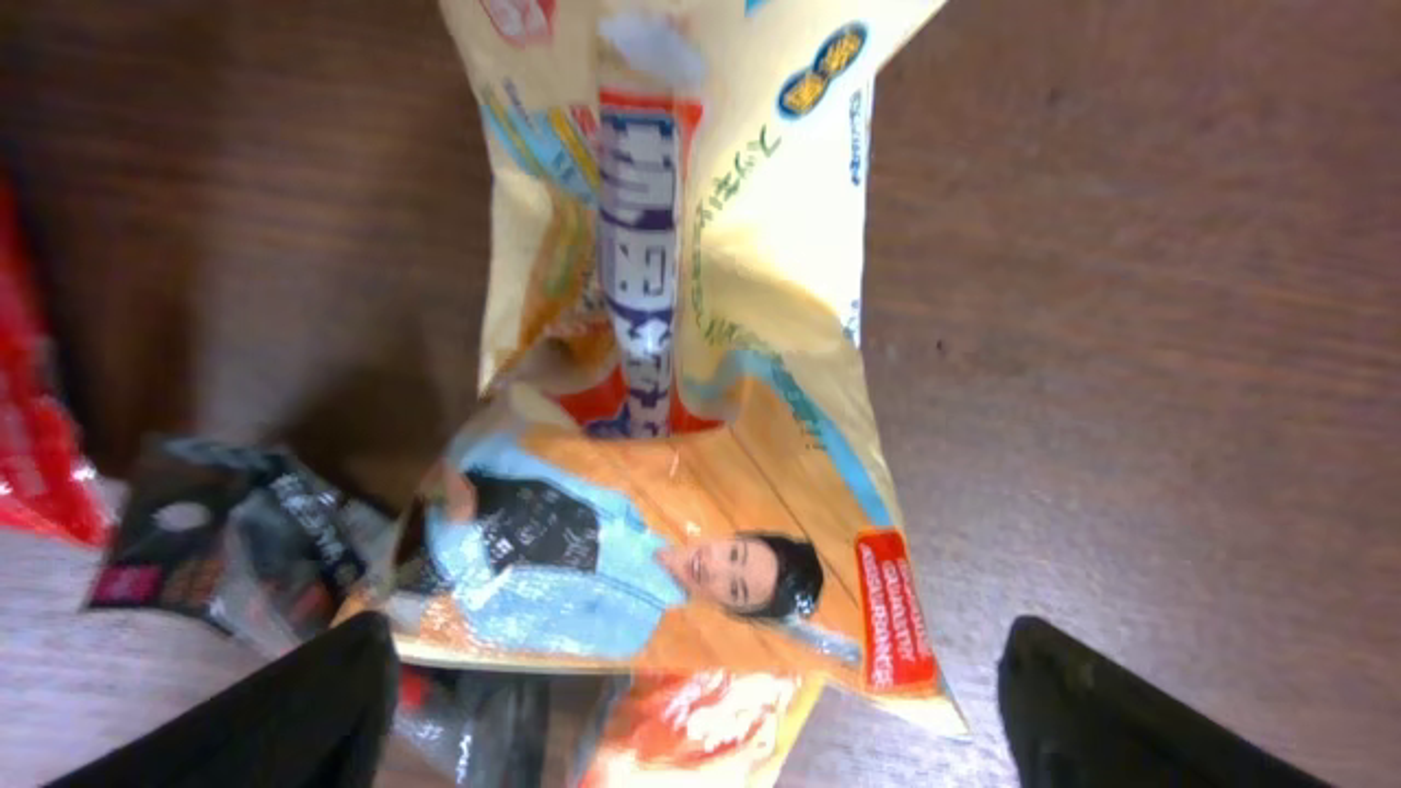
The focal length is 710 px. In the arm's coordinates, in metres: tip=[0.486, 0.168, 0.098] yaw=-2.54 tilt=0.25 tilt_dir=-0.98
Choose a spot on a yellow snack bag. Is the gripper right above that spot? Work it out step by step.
Yellow snack bag: pixel (653, 532)
Where the gripper would land: (693, 565)
Error right in the image ≈ -0.007 m
Error up in the image ≈ 0.005 m
Image right, in the arm's axes = (cos(yaw), sin(yaw)) = (cos(-2.54), sin(-2.54)) = (-0.824, -0.566)
Image up, in the arm's axes = (-sin(yaw), cos(yaw)) = (0.566, -0.824)
Move = error right × image right + error up × image up = -0.007 × (-0.824, -0.566) + 0.005 × (0.566, -0.824) = (0.009, 0.000) m
Goal = tip + move = (0.486, 0.168) + (0.009, 0.000) = (0.495, 0.168) m
Length of the move = √(0.009² + 0.000²) = 0.009 m
Lined up (within 0.02 m)? 0.009 < 0.02, so yes
